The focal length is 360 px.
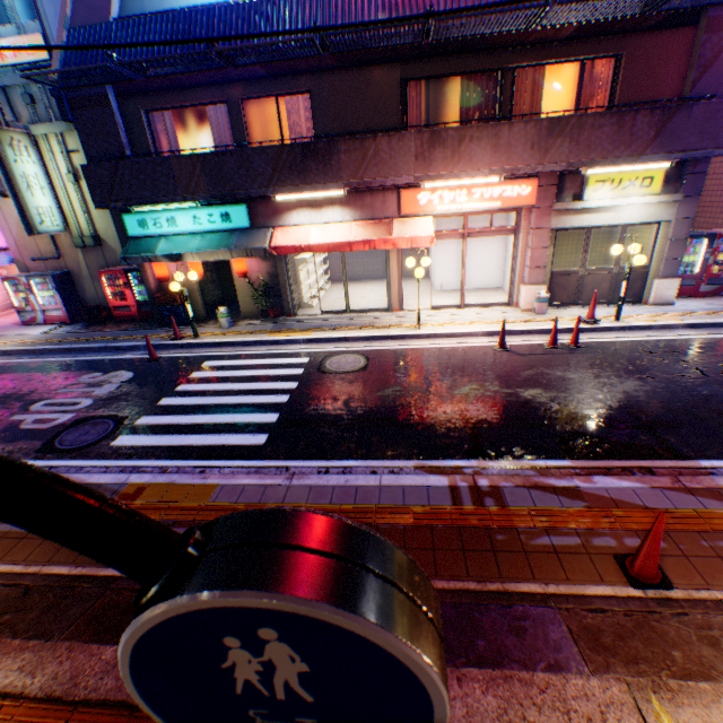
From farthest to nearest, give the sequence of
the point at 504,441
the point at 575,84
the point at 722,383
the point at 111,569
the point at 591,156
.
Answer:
the point at 575,84 > the point at 591,156 > the point at 722,383 > the point at 504,441 > the point at 111,569

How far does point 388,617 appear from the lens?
517 mm

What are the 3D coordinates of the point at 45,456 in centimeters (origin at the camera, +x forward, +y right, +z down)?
(700, -611, 185)

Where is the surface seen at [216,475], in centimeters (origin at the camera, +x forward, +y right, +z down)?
(583, -234, 183)

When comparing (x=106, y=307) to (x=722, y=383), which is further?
(x=106, y=307)

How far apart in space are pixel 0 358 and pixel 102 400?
700 cm

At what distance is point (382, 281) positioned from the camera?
60.0 feet

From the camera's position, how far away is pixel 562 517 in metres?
4.58

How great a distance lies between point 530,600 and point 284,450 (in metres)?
4.39

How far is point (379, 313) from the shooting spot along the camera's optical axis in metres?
13.3

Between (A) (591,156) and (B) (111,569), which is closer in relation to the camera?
(B) (111,569)

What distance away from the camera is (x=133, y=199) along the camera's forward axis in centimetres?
1098

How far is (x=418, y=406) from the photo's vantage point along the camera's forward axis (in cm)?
767

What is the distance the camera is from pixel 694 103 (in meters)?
8.84

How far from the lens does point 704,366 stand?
8.30m

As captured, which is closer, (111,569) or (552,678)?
(552,678)

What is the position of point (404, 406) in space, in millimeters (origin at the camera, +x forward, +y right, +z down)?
(7711, 928, 952)

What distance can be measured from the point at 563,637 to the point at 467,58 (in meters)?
12.7

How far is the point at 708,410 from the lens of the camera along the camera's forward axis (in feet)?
22.2

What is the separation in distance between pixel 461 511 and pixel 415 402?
3.21m

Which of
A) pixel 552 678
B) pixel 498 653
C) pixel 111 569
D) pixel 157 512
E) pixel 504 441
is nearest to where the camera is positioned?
pixel 552 678

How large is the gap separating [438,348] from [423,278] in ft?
28.8

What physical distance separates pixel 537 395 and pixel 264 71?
11.1 metres
